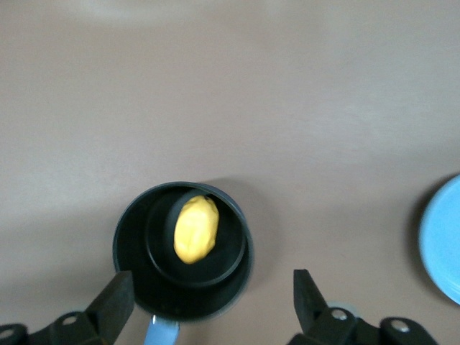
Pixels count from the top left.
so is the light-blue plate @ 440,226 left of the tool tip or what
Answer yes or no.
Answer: no
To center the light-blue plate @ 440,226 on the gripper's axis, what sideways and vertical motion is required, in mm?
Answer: right: 300 and down: 38
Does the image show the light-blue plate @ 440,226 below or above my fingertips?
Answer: above
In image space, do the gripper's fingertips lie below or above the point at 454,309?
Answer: above
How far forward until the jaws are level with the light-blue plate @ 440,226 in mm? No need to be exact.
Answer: 209
